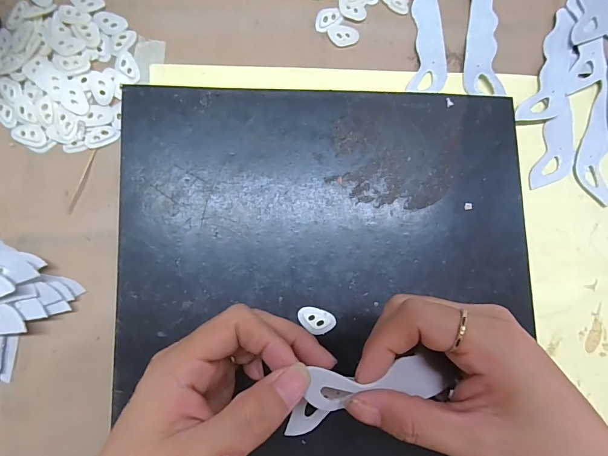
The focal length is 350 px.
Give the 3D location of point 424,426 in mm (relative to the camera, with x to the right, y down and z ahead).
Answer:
(53, 86, 152)

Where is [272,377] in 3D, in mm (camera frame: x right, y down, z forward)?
(-14, 66, 153)

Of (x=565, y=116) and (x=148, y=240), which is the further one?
(x=565, y=116)

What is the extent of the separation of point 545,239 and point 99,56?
1.284 feet

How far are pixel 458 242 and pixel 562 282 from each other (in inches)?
4.32

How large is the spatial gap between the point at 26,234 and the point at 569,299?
0.43 meters

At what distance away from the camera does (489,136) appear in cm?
27.3

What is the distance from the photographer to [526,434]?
143 mm

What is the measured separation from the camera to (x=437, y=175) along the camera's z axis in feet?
0.86

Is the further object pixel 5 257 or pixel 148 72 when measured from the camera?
pixel 148 72

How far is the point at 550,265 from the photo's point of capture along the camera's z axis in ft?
0.96

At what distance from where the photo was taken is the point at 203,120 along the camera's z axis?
256 mm

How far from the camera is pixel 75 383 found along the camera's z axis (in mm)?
249

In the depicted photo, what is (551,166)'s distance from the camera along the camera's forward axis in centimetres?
29.5

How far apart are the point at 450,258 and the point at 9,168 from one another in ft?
1.12

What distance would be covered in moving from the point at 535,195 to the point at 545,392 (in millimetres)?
202

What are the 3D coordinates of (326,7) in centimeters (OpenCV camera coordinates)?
(1.9, -18.5, 29.2)

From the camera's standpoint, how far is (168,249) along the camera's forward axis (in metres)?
0.24

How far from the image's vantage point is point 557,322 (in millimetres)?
285

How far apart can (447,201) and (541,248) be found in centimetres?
10.2
